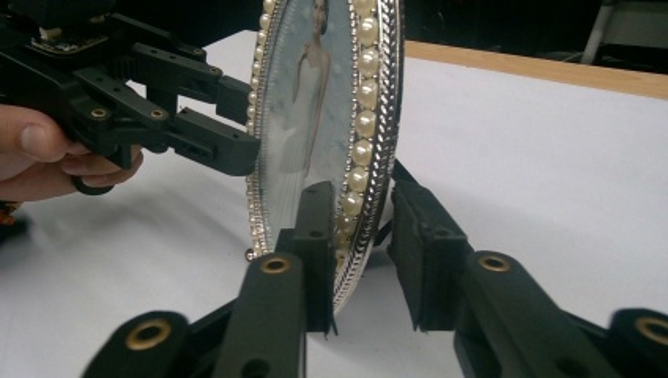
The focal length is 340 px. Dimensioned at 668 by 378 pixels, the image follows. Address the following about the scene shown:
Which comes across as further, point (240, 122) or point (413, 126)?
point (413, 126)

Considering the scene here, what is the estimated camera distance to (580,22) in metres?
1.350

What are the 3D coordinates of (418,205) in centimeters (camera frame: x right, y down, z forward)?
(2.1, 0.4, 8.6)

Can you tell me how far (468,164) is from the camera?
26.1 centimetres

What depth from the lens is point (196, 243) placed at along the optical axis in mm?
235

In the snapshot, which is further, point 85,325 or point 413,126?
point 413,126

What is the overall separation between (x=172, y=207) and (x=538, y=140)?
0.294 m

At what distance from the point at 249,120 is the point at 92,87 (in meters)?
0.074

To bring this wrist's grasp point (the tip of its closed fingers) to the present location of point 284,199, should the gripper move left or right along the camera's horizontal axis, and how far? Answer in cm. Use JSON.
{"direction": "left", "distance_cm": 3.3}

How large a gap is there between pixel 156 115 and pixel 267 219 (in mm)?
74

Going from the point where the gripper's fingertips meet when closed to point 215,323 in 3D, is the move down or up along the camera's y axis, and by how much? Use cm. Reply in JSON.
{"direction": "down", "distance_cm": 1.8}

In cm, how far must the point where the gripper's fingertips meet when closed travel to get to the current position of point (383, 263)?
10.1

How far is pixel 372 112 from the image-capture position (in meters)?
0.088

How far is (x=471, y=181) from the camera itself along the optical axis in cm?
24.6

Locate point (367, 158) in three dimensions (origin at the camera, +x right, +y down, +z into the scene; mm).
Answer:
(9, -8, 90)

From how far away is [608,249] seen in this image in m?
0.193

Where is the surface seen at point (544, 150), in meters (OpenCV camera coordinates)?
(0.163, -0.030, 0.263)

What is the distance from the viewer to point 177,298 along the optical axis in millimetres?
203

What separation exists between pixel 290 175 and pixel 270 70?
0.057 meters

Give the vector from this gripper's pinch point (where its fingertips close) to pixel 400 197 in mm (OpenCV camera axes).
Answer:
(9, -4, -20)

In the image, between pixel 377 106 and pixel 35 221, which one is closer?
pixel 377 106

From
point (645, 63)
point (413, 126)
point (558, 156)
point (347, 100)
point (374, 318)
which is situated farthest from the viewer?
point (645, 63)

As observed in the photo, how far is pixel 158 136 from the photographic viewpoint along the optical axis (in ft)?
0.522

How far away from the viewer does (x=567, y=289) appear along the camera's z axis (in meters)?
0.178

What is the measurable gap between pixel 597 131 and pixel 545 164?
6.6 centimetres

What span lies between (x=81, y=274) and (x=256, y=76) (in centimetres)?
17.7

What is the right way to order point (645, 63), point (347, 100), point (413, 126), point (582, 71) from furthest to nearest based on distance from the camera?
point (645, 63), point (582, 71), point (413, 126), point (347, 100)
